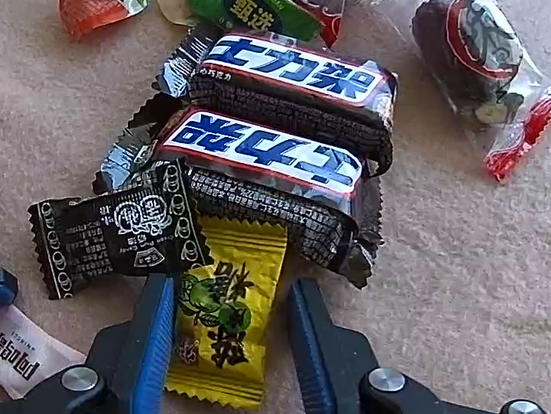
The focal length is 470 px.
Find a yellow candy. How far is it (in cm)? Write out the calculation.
Location: (224, 301)
Opposite edges: (211, 401), (239, 221)
Apparent size = √((239 - 211)² + (401 - 221)²) = 182 px
Physical size ≈ 4.7 cm
Depth = focal length × physical size / apparent size = 470 × 4.7 / 182 = 12.1 cm
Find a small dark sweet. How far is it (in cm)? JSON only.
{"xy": [139, 228], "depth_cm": 12.1}
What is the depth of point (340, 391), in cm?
7.7
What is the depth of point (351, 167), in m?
0.127
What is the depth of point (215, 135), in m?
0.132
